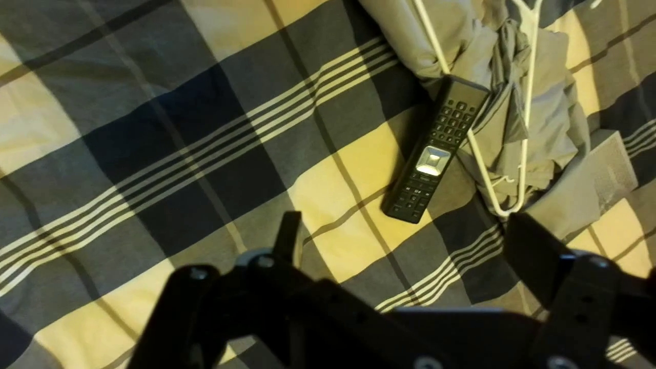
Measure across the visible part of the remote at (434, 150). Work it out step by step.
Physical span: about 18.4 cm
Endpoints: (401, 219), (468, 81)
Apparent span = sqrt((468 - 401)^2 + (219 - 81)^2) = 153 px
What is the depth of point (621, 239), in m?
0.613
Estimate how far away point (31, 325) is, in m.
0.390
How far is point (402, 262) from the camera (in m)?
0.515
